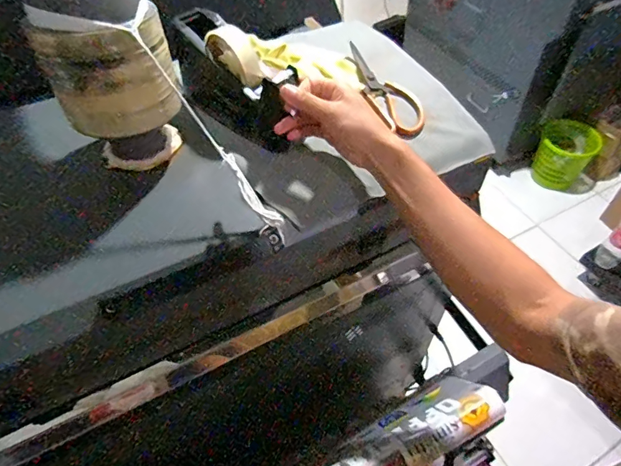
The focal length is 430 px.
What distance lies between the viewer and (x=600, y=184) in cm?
191.7

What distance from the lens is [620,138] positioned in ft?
6.046

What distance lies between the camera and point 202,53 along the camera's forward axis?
54.3 centimetres

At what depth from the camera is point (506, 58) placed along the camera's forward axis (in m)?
1.693

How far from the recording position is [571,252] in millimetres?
1747

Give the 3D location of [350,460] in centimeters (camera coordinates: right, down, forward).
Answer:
(5.2, 29.2, 54.8)

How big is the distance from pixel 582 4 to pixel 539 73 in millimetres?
274

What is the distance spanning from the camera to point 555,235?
1.775m

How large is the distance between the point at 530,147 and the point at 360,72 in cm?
156.3

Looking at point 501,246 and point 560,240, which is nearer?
point 501,246

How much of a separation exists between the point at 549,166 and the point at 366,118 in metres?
1.790

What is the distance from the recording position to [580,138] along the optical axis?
6.078 ft

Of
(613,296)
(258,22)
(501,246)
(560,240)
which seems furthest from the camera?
(560,240)

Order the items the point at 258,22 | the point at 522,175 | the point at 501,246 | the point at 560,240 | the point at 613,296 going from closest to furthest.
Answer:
the point at 501,246, the point at 258,22, the point at 613,296, the point at 560,240, the point at 522,175

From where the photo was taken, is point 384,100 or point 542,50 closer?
point 384,100

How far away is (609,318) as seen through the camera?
0.325 m

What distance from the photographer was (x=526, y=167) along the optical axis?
6.473 feet

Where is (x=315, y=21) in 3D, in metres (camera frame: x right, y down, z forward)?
(0.013, -0.471, 0.956)

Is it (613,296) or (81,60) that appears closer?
(81,60)

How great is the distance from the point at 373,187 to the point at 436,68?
1.718 meters

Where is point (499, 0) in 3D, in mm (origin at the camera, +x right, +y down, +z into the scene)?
(736, -902, 1607)

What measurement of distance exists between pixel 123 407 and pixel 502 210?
169.7 cm

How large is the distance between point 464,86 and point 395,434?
1.661 metres
